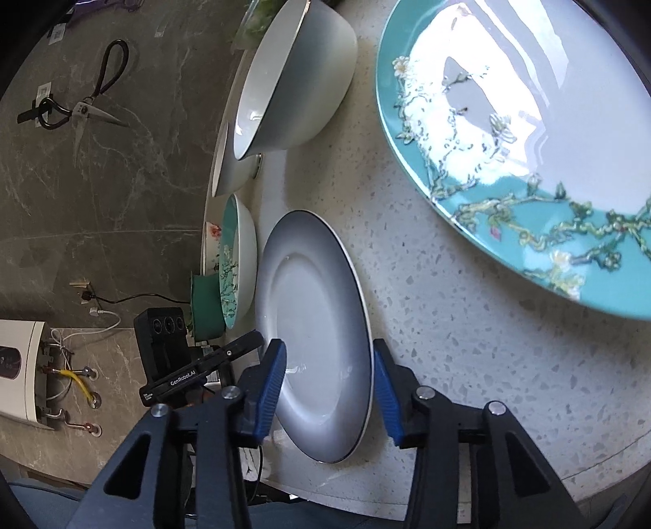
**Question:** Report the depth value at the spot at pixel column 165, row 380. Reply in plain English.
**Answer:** The spot at pixel column 165, row 380 sits about 21.3 cm away.

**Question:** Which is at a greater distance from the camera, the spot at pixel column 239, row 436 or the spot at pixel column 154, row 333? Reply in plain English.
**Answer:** The spot at pixel column 154, row 333 is the farther one.

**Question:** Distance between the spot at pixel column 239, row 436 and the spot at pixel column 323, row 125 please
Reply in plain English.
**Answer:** They're about 17.8 cm apart.

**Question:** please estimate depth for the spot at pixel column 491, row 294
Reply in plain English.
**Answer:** Maybe 7.8 cm.

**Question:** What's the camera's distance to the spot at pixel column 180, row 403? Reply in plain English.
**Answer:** About 22.1 cm from the camera.

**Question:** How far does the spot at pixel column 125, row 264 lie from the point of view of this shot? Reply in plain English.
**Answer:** Around 48.1 cm.

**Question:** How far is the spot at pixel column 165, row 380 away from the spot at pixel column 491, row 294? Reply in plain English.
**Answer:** Close to 28.9 cm.

